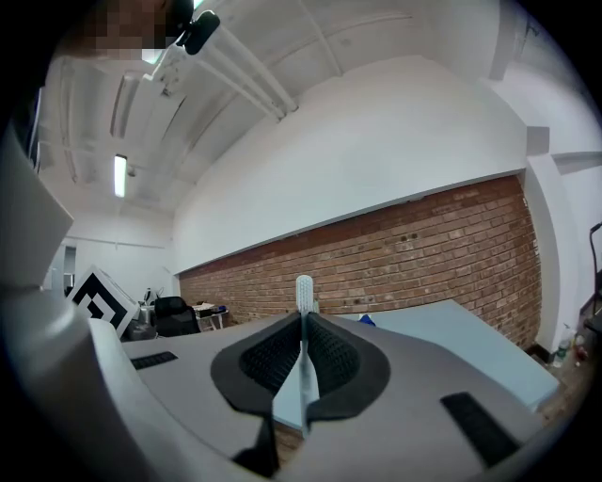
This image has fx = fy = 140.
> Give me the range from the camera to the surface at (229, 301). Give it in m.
~1.687 m
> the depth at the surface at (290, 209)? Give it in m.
~1.122 m
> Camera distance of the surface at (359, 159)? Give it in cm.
~86.8 cm
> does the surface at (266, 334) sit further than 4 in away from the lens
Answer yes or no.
No
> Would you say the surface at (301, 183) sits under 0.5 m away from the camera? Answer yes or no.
No
